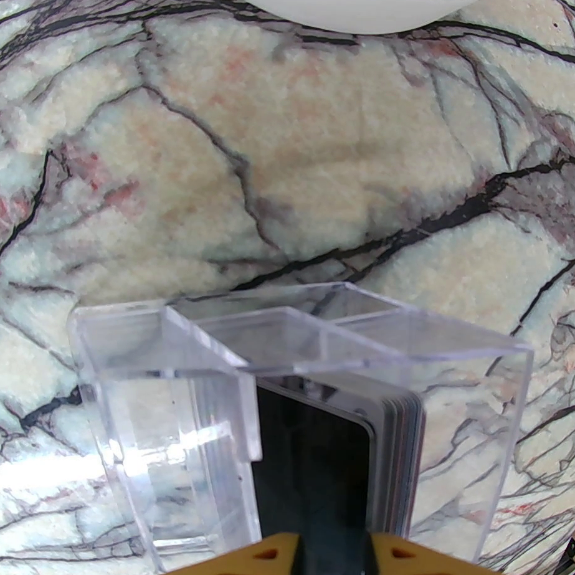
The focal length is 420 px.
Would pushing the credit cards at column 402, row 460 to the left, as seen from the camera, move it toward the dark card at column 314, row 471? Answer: yes
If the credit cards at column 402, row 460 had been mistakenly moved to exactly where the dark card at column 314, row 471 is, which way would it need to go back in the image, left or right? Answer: right
